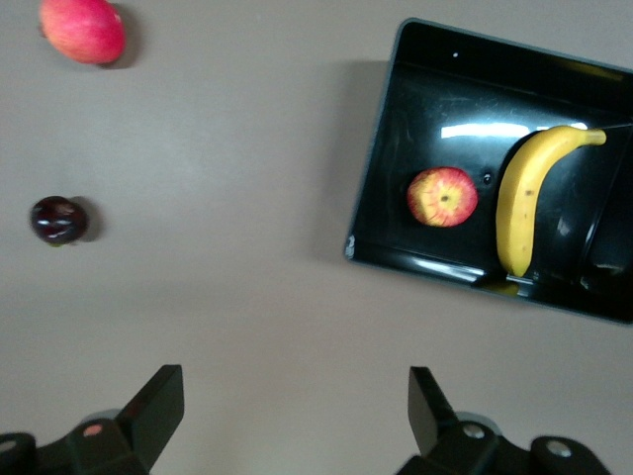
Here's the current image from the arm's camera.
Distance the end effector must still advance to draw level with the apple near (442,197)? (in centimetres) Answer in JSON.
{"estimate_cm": 26.0}
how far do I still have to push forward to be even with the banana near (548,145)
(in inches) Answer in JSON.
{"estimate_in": 11.1}
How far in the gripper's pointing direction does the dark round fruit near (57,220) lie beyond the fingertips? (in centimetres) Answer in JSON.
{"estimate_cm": 30.0}
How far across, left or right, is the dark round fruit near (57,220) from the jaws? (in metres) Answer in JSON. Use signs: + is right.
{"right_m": -0.306}
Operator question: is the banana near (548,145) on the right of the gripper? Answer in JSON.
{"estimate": true}
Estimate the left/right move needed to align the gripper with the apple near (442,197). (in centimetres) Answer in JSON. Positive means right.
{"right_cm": 14.3}
